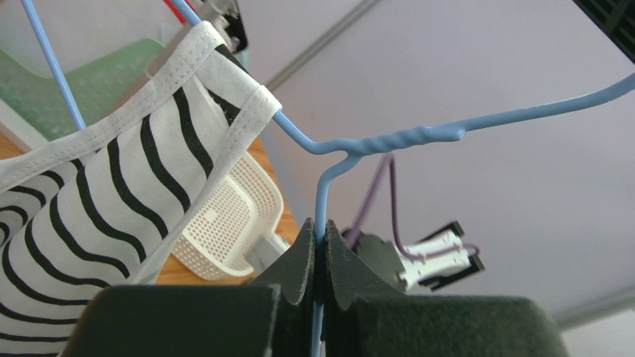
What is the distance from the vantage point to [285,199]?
1.061 m

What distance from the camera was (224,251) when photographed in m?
0.708

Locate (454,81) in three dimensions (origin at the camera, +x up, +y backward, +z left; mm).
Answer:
(277, -888, -368)

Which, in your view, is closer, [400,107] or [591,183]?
[591,183]

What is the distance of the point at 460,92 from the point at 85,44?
837 mm

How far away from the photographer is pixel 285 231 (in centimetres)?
94.9

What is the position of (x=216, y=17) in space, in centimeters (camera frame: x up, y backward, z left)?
(19.2, -37.4, 12.4)

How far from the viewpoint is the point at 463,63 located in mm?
884

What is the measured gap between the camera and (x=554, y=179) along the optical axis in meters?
0.751

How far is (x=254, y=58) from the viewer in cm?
107.8

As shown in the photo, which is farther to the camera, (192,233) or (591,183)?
(591,183)

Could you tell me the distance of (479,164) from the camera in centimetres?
83.1

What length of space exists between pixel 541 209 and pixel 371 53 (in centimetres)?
65.2

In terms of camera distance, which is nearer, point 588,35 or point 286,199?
point 588,35

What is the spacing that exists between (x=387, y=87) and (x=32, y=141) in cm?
84.0

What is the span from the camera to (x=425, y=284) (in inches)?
20.13

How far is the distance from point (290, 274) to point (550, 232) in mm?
864

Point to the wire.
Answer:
[322,195]
